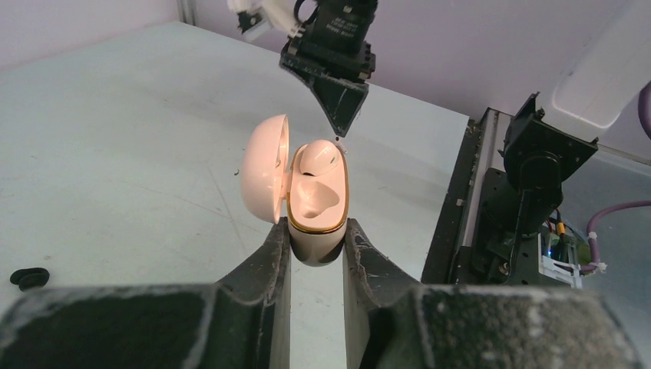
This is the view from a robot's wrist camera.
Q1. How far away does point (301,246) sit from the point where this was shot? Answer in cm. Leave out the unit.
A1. 11.9

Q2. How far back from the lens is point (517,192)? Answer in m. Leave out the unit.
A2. 0.351

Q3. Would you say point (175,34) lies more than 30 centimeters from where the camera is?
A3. Yes.

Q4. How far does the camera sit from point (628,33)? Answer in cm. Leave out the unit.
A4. 24.5

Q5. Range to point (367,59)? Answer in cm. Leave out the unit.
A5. 36.7

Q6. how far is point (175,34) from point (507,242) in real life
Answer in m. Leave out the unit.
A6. 0.749

